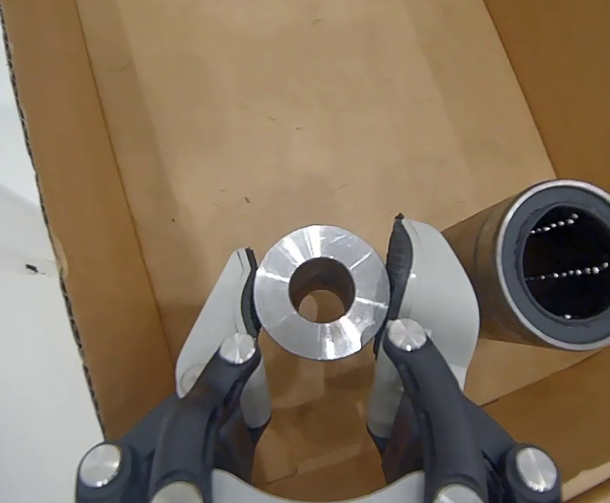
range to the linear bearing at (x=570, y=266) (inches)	4.7
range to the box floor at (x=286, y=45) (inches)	7.3
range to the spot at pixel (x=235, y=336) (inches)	3.6
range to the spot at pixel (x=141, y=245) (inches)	6.6
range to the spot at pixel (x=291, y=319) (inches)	4.1
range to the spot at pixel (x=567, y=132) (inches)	6.6
